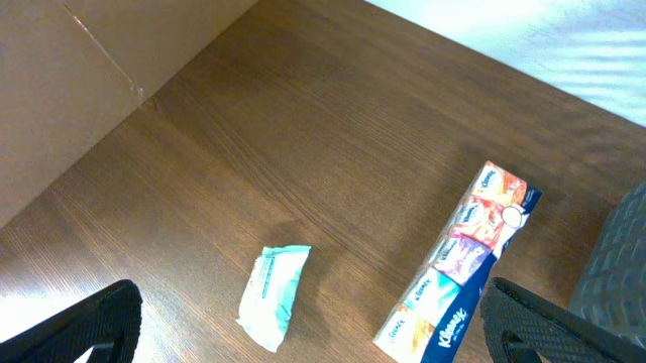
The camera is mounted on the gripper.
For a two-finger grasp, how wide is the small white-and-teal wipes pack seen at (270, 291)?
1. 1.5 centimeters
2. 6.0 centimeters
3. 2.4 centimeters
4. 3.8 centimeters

2

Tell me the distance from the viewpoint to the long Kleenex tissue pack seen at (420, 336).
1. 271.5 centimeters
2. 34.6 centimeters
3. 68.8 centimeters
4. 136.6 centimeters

2

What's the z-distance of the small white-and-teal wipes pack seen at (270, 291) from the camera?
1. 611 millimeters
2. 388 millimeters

2

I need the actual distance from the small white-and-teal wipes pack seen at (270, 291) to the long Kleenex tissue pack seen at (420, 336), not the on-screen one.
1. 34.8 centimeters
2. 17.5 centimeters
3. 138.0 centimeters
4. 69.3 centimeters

2

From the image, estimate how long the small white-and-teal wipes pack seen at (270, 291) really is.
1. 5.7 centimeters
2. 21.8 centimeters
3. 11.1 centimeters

3

